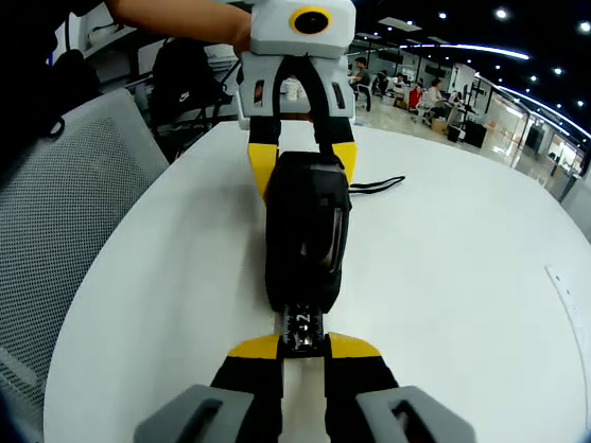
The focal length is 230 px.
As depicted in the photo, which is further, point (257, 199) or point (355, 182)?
point (355, 182)

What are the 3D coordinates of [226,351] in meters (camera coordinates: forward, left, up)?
(0.118, 0.044, -0.080)

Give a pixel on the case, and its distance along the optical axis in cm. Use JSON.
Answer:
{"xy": [306, 227], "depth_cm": 12.0}

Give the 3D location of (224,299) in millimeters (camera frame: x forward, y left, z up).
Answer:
(148, 51, -55)

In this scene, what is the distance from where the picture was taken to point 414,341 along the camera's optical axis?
123mm

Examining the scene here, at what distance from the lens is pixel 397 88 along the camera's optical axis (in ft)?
13.91

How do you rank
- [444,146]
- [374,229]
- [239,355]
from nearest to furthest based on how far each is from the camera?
[239,355], [374,229], [444,146]

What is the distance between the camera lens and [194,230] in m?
0.20

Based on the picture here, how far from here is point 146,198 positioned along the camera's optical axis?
0.791 feet

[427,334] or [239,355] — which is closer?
[239,355]

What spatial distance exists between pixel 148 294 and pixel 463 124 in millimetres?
4769

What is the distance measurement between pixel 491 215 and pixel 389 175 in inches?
7.13

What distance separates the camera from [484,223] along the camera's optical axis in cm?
23.1

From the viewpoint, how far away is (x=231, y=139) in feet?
1.29

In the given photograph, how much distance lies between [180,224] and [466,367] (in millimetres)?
280

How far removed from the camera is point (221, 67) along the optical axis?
959 mm

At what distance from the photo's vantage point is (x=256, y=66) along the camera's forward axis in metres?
0.14

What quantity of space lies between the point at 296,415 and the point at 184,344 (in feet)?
0.27
